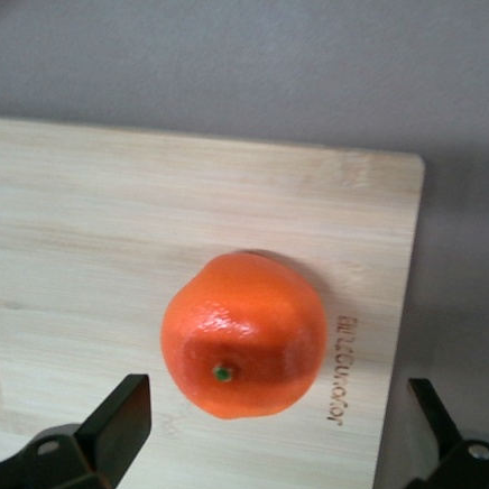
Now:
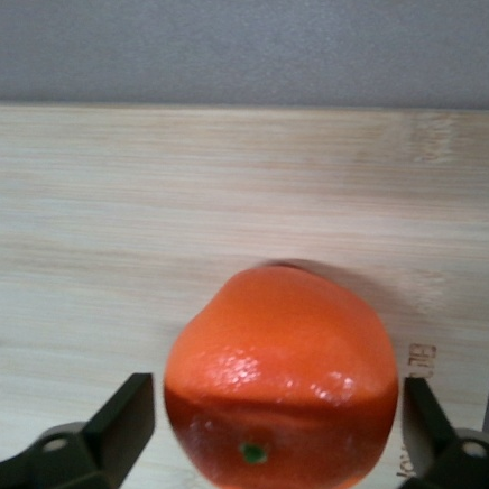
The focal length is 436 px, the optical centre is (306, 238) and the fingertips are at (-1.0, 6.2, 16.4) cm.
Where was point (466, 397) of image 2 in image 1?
[378, 357]
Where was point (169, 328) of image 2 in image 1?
[161, 298]
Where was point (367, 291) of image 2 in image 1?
[309, 275]
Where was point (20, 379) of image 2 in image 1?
[35, 337]
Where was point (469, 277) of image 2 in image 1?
[380, 268]
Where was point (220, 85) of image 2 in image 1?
[210, 120]
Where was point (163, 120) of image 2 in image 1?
[167, 143]
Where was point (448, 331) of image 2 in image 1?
[365, 307]
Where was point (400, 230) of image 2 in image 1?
[333, 232]
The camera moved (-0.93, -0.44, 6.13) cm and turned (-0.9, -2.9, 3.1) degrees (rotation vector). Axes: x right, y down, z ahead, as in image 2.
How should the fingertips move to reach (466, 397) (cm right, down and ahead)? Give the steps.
Same point in image 1: (378, 357)
Lens distortion: small
With the camera's turn undone = (378, 357) rotated by (0.9, 2.9, -3.1) degrees = (407, 346)
Parallax in x = 407 − 466 = -59 px
Pixels from centre = 407 − 306 = 101 px
Depth = (focal length × move right − pixels from centre × move ahead) / parallax = (436 × (-0.93) − 101 × 6.13) / (-59) = (-405.48 − 619.13) / (-59) = -1024.61 / (-59) = 17.4 cm
Right of the camera = (x − centre x) × depth / focal length = (466 − 306) × 17.4 / 436 = 6.4 cm
Down from the camera = (y − centre y) × depth / focal length = (397 − 238) × 17.4 / 436 = 6.3 cm
From the fingertips = (right, down, depth) − fingertips = (6.4, 6.3, 17.4) − (-1.0, 6.2, 16.4) = (7.4, 0.1, 1.0) cm
Is that point where the fingertips would close? no
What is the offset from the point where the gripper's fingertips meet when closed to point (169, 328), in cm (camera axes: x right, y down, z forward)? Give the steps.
Same point in image 1: (161, 298)
Lens distortion: small
With the camera's turn undone = (161, 298) rotated by (0.9, 2.9, -3.1) degrees = (189, 297)
Parallax in y = 297 − 328 = -31 px
Pixels from centre = 297 − 238 = 59 px
Depth = (focal length × move down − pixels from centre × move ahead) / parallax = (436 × (-0.44) − 59 × 6.13) / (-31) = (-191.84 − 361.67) / (-31) = -553.51 / (-31) = 17.9 cm
Right of the camera = (x − centre x) × depth / focal length = (169 − 306) × 17.9 / 436 = -5.6 cm
Down from the camera = (y − centre y) × depth / focal length = (328 − 238) × 17.9 / 436 = 3.7 cm
From the fingertips = (right, down, depth) − fingertips = (-5.6, 3.7, 17.9) − (-1.0, 6.2, 16.4) = (-4.6, -2.5, 1.5) cm
Is that point where the fingertips would close? no
